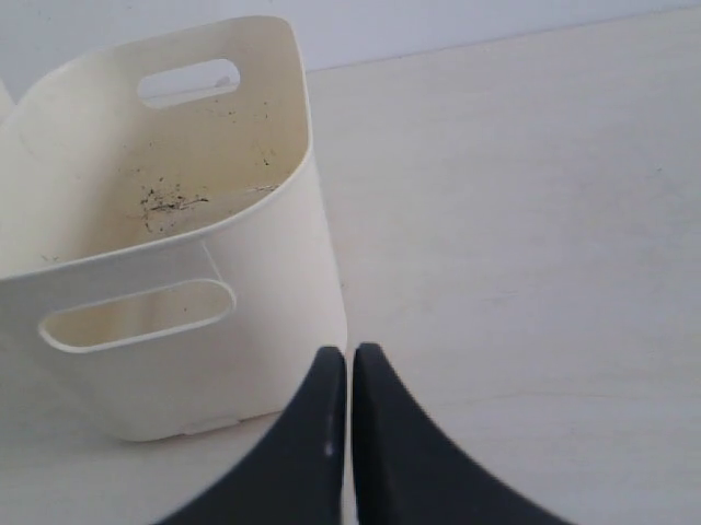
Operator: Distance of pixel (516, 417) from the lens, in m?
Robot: ~0.277 metres
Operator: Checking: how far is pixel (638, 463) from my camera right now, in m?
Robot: ~0.250 metres
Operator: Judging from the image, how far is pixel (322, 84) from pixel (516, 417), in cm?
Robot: ~45.5 centimetres
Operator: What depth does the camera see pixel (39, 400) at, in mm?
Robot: ~343 millimetres
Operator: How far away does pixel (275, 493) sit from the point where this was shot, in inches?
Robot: ~2.6 inches
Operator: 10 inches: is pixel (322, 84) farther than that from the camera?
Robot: yes
